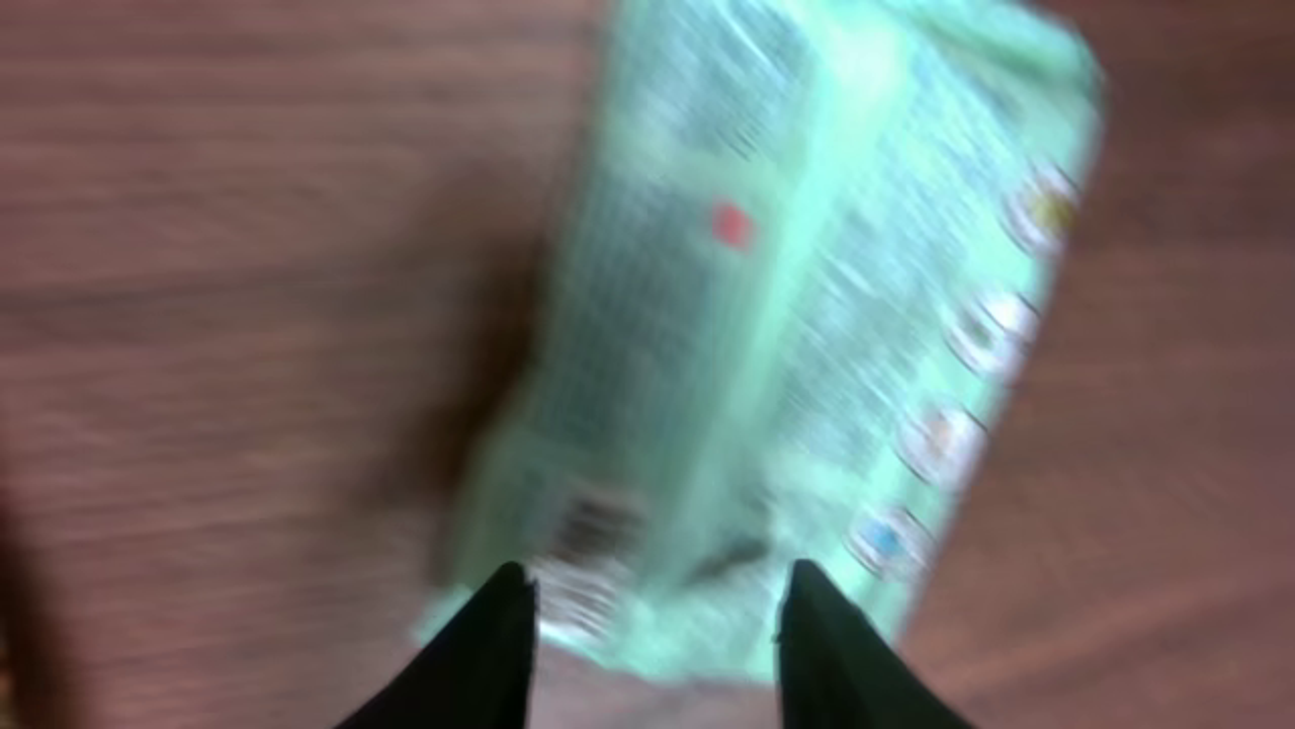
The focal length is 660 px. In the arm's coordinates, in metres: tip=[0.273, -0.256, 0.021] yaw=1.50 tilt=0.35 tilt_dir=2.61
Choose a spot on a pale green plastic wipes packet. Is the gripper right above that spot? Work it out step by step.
Pale green plastic wipes packet: at (838, 163)
Spot straight below the gripper: (634, 571)
Offset right in the picture ≈ 0.027 m
Offset up in the picture ≈ 0.062 m
Picture right, in the arm's axes = (cos(yaw), sin(yaw)) = (cos(1.50), sin(1.50)) = (0.071, 0.997)
Picture up, in the arm's axes = (-sin(yaw), cos(yaw)) = (-0.997, 0.071)
Move = offset right × picture right + offset up × picture up = 0.027 × (0.071, 0.997) + 0.062 × (-0.997, 0.071) = (-0.060, 0.031) m
New position = tip + move = (0.273, -0.256) + (-0.060, 0.031) = (0.213, -0.225) m
Distance to move = √((-0.060)² + 0.031²) = 0.068 m
Lined up (within 0.02 m)? 0.068 ≥ 0.02, so no
